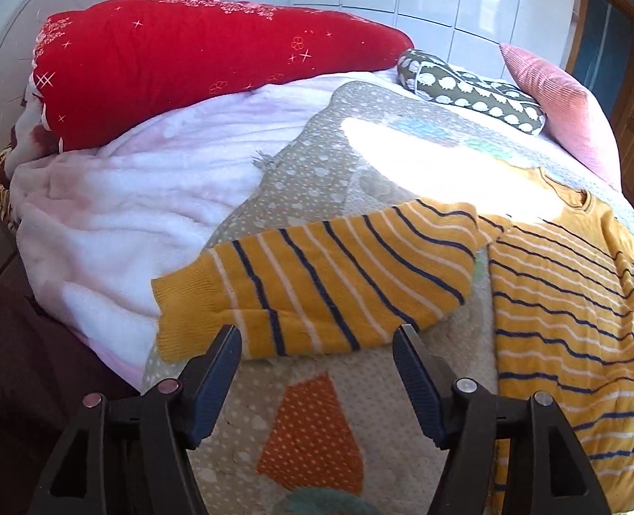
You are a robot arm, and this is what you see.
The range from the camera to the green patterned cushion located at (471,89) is 50.0 cm.
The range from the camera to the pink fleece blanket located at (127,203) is 26.1 cm.
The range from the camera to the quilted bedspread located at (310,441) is 13.5 cm.
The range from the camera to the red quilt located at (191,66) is 37.2 cm.
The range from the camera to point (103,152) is 34.8 cm.
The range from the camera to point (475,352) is 17.8 cm.
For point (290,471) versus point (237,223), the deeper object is point (237,223).
